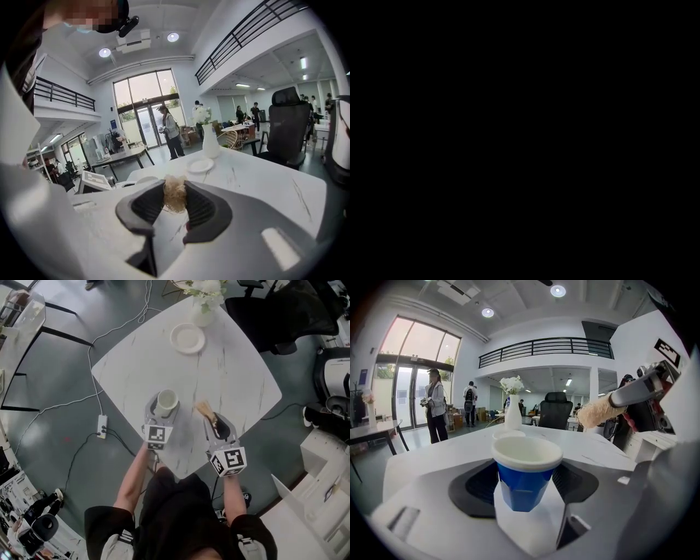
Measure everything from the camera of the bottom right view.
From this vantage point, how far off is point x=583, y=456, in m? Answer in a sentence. Point x=583, y=456 lies at roughly 0.227 m from the camera.
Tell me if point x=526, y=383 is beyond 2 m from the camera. Yep.
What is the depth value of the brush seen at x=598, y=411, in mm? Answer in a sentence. The range from the camera to the brush seen at x=598, y=411 is 102 mm.
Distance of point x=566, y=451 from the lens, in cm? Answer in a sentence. The depth of point x=566, y=451 is 26.5 cm.
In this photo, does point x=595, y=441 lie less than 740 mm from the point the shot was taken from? Yep.
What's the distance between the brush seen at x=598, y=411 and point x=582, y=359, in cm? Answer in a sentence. A straight line from the brush seen at x=598, y=411 to point x=582, y=359 would be 326.4 cm long.
